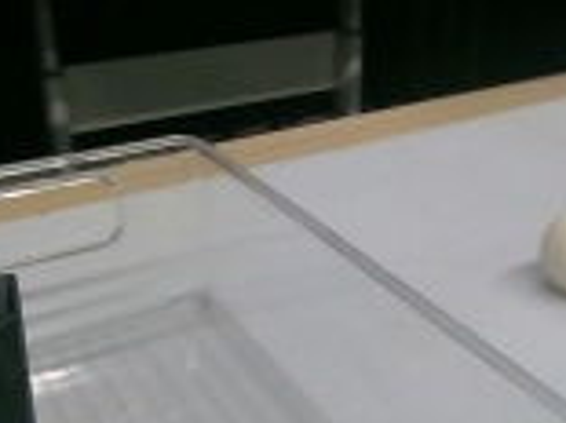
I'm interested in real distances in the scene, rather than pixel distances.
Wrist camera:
The estimated distance from pixel (228, 63) to pixel (107, 89) is 0.29 m.
Between pixel (228, 63) and pixel (129, 377), the more distant from the lens is pixel (228, 63).
Pixel (396, 5) sits 1.93 m from the camera.
For pixel (494, 5) versus pixel (184, 260), the deeper object is pixel (494, 5).
Pixel (483, 227) is at a depth of 0.43 m.
Seen from the camera, pixel (107, 89) lies at a depth of 1.81 m.
